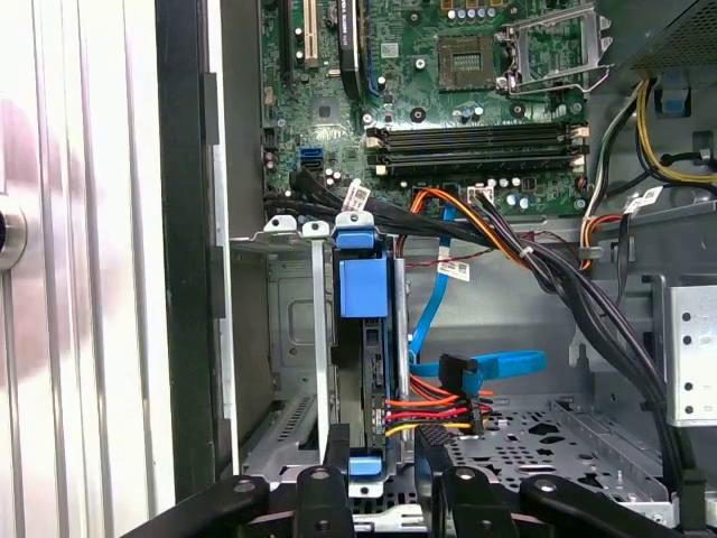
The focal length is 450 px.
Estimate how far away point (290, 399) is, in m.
0.352
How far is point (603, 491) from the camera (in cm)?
22.2
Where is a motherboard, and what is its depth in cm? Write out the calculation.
Pixel: (387, 92)
Edges: (262, 108), (585, 108)
Size in pixels = 585 - 262 = 323 px
Actual size ~ 24.6 cm
Depth = focal length * actual size / size in pixels = 450 * 24.6 / 323 = 34.3 cm
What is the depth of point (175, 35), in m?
0.190
